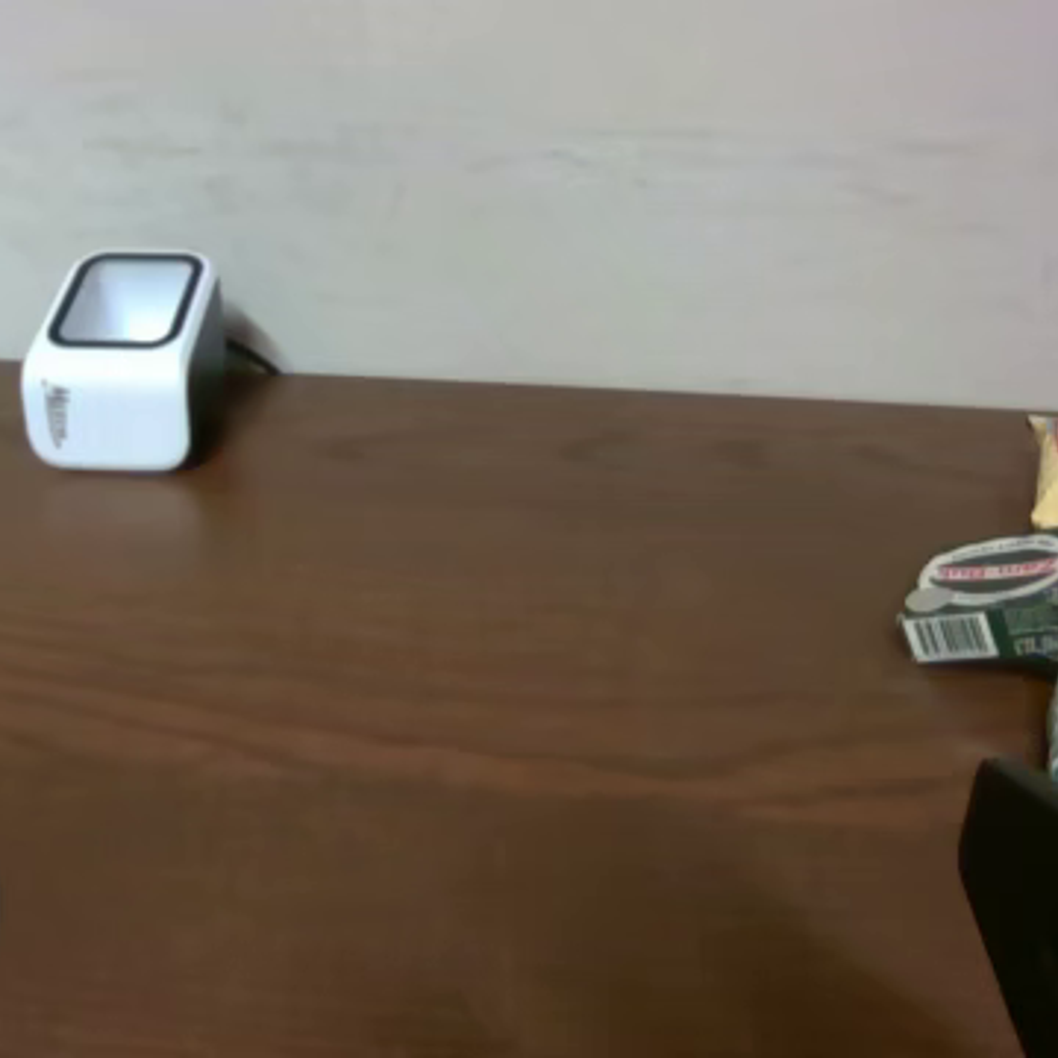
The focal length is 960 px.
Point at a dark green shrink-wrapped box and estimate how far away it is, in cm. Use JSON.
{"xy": [1003, 601], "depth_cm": 34.6}
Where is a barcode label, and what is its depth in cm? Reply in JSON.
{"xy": [944, 636], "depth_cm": 36.3}
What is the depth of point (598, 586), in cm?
41.9
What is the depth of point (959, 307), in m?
0.541
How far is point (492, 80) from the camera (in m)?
0.512
